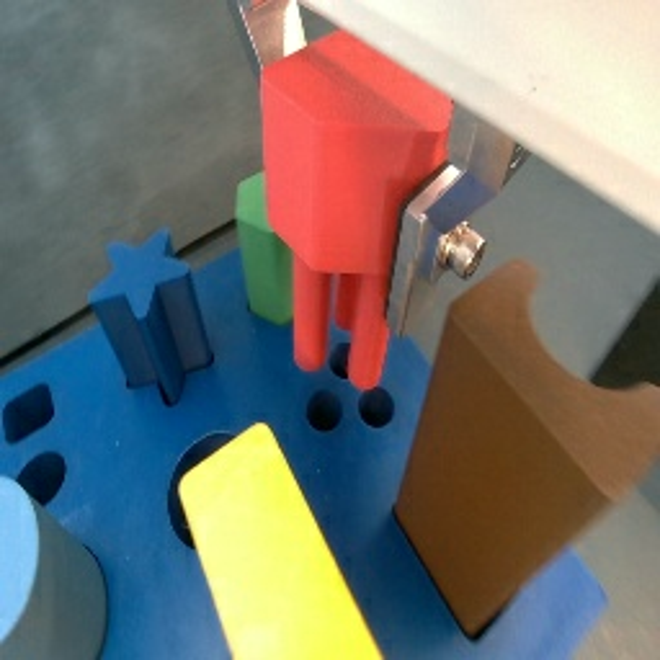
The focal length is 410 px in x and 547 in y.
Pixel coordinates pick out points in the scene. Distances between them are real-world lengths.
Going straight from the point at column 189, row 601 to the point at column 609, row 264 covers 36 cm.
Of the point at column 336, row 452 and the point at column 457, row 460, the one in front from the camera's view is the point at column 457, row 460.
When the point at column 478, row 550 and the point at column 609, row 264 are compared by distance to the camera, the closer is the point at column 478, row 550.
